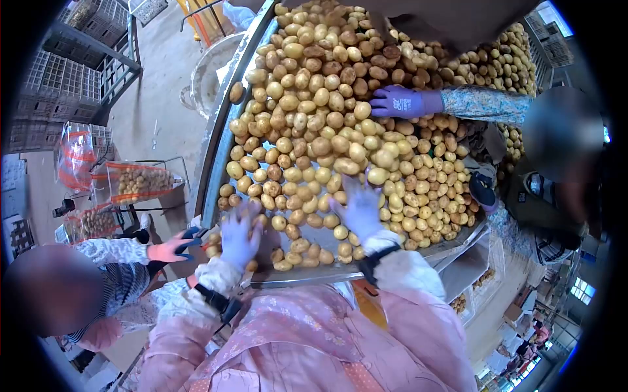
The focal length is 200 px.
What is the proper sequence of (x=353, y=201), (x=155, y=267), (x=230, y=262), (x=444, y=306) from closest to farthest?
(x=444, y=306) → (x=230, y=262) → (x=353, y=201) → (x=155, y=267)

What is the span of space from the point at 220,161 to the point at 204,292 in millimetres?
328

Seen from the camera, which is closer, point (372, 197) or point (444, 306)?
point (444, 306)

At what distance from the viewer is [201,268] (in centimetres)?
37.4

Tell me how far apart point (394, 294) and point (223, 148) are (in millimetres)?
516

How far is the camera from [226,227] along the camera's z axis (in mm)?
430

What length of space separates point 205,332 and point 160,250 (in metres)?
0.307

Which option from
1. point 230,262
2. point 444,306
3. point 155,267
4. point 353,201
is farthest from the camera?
point 155,267

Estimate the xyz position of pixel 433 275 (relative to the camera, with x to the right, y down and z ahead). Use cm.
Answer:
(23.3, 15.4, 29.9)

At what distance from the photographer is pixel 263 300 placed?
39.2cm

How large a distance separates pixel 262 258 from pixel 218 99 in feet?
1.537

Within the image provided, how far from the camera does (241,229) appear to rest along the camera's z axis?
1.392 feet

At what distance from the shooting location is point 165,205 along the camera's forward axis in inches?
45.51

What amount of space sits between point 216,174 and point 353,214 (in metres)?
0.368

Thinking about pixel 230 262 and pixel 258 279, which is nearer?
pixel 230 262

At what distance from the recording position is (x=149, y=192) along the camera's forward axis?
0.889m

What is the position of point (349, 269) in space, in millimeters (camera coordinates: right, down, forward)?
(113, 206, 508)

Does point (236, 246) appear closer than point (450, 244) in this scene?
Yes

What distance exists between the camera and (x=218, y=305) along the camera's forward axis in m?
0.339

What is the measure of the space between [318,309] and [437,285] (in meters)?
0.223

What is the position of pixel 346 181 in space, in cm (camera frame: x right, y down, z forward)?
(9.4, -2.8, 48.5)

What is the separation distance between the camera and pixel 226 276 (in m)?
0.372

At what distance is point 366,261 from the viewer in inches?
16.54
